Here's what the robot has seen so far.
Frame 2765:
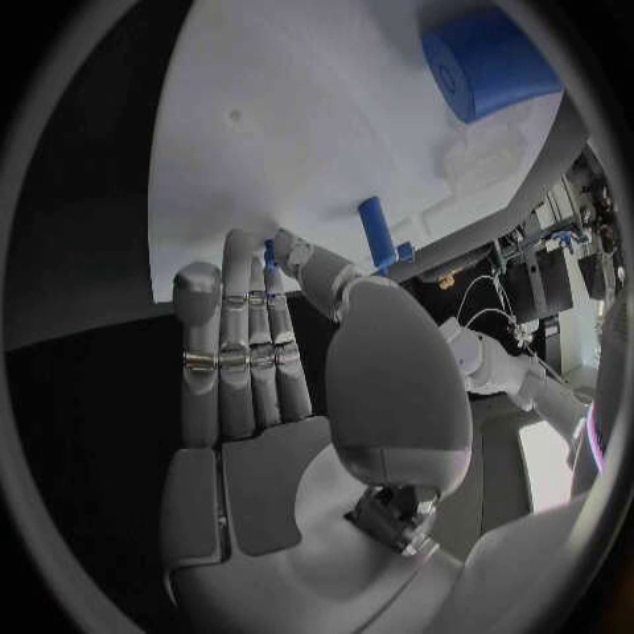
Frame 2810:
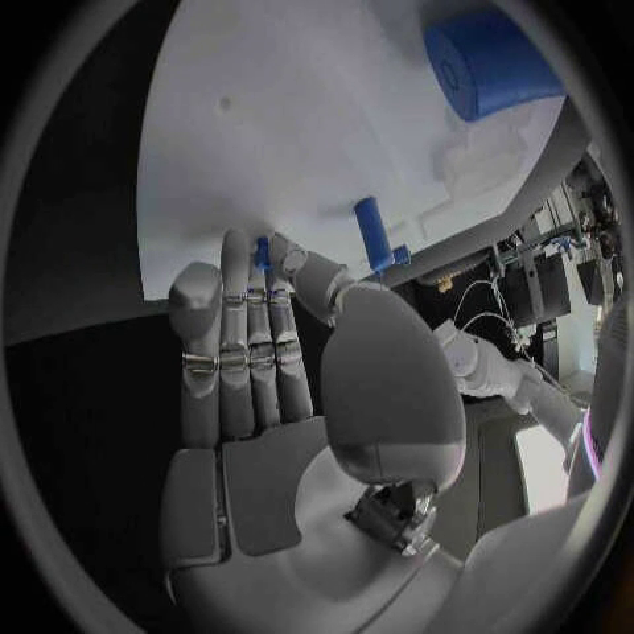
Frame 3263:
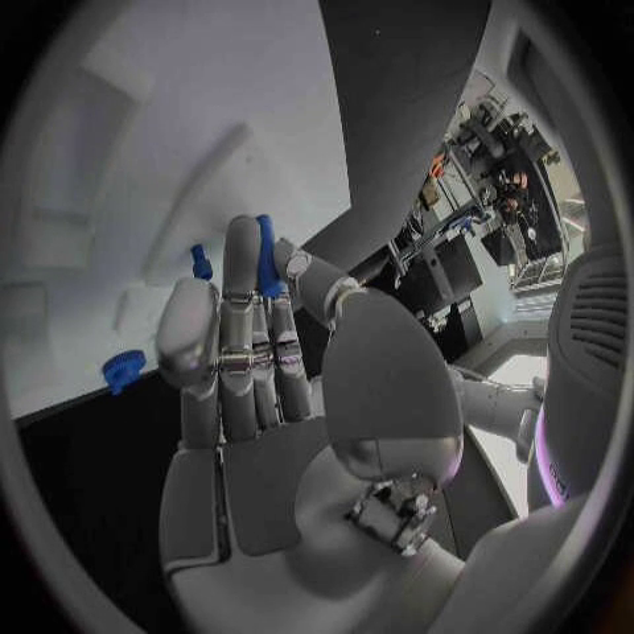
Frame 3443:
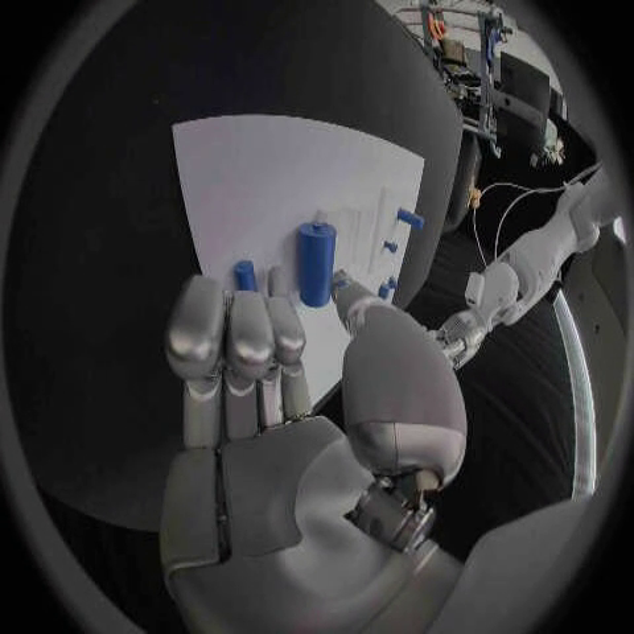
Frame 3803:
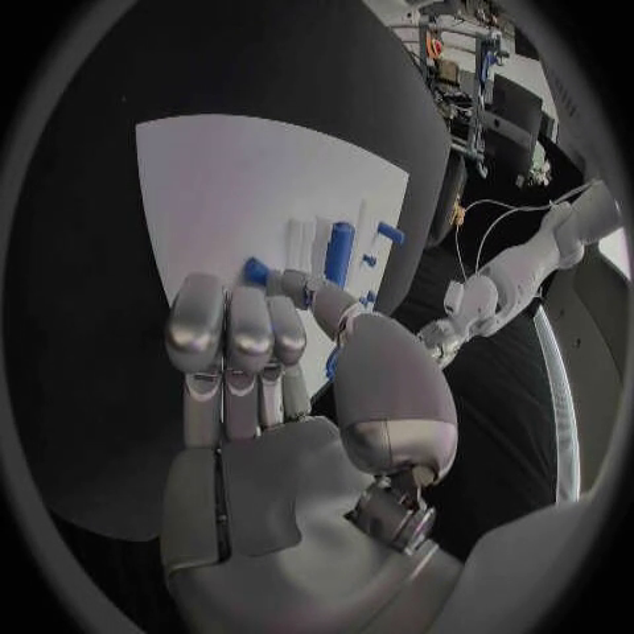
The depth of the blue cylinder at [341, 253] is 17.1 cm.
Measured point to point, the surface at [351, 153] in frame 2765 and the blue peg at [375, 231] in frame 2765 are 4.2 cm apart.
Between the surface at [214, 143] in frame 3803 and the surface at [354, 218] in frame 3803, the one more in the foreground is the surface at [214, 143] in frame 3803.
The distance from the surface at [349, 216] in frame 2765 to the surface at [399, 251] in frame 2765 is 12.3 cm.
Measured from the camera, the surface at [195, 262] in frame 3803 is 10.5 cm away.
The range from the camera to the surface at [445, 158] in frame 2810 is 8.9 cm.
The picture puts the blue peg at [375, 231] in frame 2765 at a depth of 10.6 cm.
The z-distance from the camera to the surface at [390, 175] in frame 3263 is 17.6 cm.
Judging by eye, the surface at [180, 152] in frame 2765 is 4.6 cm from the camera.
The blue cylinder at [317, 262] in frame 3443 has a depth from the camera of 13.8 cm.
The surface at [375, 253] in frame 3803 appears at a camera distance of 28.6 cm.
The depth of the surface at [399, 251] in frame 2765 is 22.8 cm.
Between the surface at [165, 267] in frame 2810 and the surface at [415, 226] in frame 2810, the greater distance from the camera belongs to the surface at [415, 226] in frame 2810.
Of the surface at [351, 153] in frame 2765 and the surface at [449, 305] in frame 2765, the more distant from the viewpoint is the surface at [449, 305] in frame 2765.
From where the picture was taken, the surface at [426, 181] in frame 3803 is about 34.2 cm away.
